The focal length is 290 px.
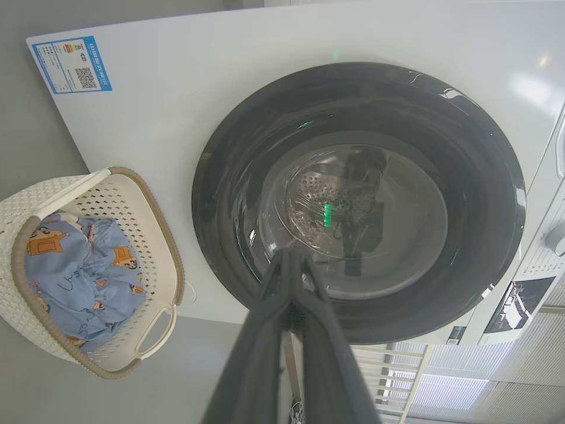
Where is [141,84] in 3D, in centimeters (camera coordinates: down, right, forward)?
(-15.7, -17.4, 36.5)

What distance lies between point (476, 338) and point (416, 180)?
385 millimetres

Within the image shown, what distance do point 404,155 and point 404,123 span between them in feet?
0.150

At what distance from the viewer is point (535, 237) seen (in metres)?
0.400

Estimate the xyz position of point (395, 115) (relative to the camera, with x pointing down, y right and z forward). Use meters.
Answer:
(-0.108, 0.126, 0.321)

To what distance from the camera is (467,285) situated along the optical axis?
0.415 metres

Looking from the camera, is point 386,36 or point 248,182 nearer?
point 386,36

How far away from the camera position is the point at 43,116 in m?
0.410

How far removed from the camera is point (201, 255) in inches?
21.05

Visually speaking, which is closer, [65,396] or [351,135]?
[351,135]

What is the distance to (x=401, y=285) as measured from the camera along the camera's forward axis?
0.492 metres

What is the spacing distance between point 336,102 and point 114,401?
67.2 centimetres

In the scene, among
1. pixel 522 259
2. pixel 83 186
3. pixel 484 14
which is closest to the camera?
pixel 484 14

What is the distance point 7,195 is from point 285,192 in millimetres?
364

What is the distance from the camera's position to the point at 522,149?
0.330 metres

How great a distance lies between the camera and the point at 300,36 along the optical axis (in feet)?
0.997

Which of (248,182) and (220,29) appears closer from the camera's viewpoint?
(220,29)

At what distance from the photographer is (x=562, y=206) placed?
36.6 cm

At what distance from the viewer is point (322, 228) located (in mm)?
517

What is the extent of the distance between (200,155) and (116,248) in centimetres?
22.5

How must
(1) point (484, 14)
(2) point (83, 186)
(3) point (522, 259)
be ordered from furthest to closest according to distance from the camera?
1. (3) point (522, 259)
2. (2) point (83, 186)
3. (1) point (484, 14)

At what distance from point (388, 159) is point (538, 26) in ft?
0.684

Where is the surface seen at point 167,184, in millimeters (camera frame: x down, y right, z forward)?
(-42, -173, 452)
